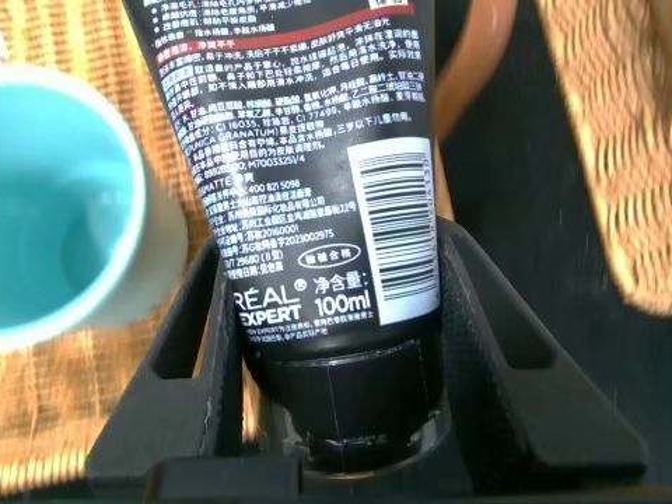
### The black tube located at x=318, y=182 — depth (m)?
0.090

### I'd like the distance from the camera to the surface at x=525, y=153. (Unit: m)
0.257

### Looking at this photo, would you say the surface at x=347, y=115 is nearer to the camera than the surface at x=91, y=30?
yes

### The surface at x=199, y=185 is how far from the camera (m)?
0.096

